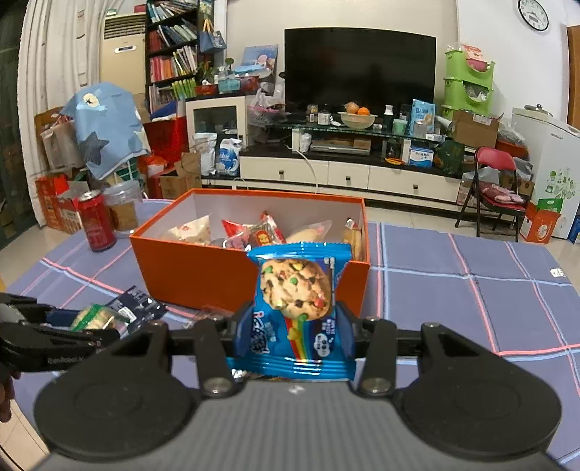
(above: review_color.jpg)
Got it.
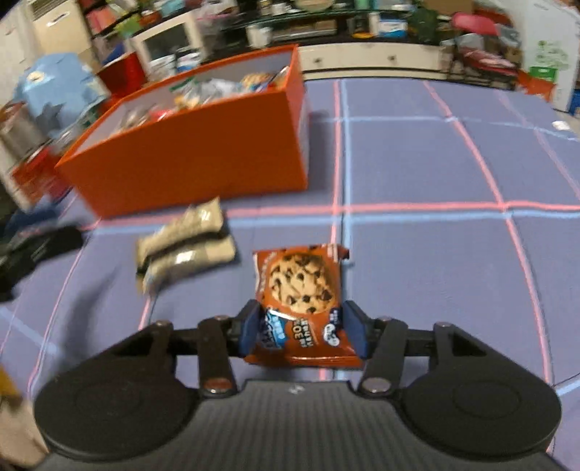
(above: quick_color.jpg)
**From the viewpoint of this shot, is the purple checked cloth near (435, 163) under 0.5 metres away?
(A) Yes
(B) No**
A

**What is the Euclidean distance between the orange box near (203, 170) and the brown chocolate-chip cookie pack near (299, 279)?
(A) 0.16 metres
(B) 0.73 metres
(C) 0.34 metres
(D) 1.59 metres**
A

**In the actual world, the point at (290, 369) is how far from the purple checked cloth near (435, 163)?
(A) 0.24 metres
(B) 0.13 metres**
A

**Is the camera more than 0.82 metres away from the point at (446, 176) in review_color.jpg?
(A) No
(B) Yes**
B

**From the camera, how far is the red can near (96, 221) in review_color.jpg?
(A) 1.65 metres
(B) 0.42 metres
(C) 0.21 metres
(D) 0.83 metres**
B

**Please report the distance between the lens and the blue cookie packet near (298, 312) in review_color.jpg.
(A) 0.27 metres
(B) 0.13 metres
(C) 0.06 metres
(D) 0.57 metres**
B

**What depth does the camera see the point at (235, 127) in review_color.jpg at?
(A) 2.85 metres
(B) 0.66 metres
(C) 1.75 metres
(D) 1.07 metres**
C

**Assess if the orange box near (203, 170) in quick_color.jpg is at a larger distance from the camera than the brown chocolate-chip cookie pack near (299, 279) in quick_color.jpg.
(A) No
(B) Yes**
B

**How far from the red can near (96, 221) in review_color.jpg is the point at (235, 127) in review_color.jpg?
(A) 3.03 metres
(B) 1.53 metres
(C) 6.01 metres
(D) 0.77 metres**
B

